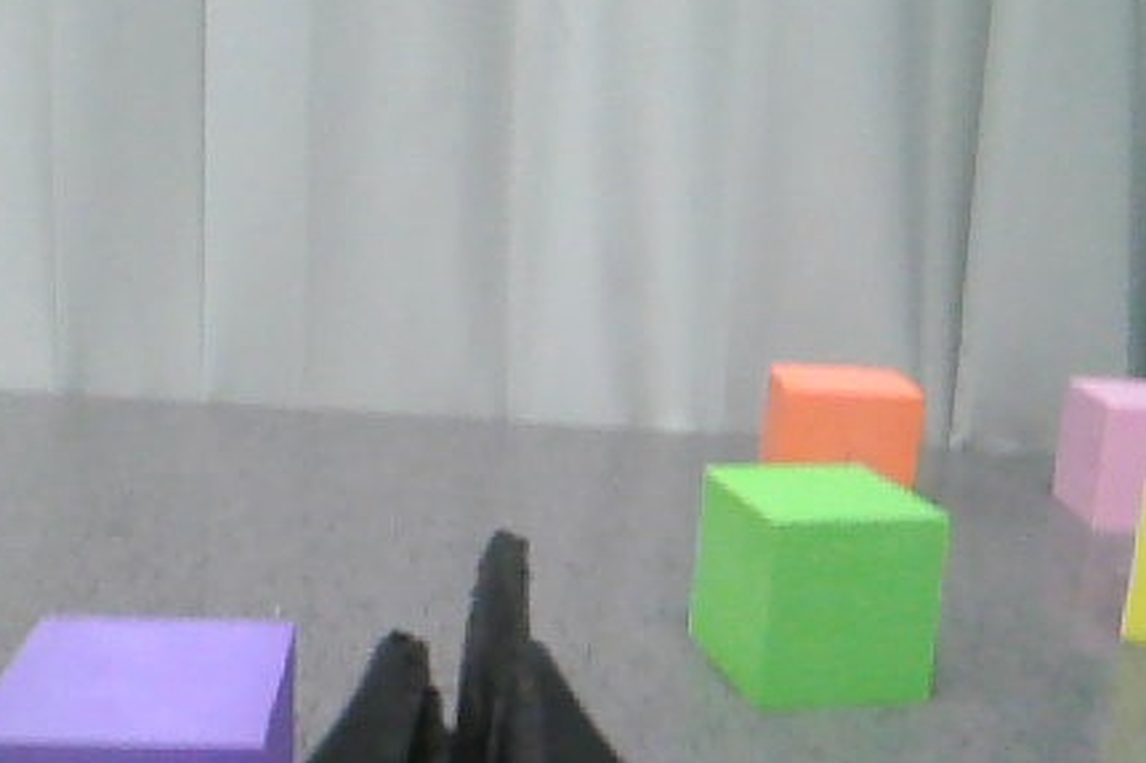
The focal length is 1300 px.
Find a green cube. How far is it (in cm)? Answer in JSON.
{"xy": [820, 575], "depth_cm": 40.7}
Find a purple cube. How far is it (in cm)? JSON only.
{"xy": [120, 753], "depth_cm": 25.3}
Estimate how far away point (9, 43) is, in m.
0.756
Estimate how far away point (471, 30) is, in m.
0.738
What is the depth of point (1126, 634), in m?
0.486
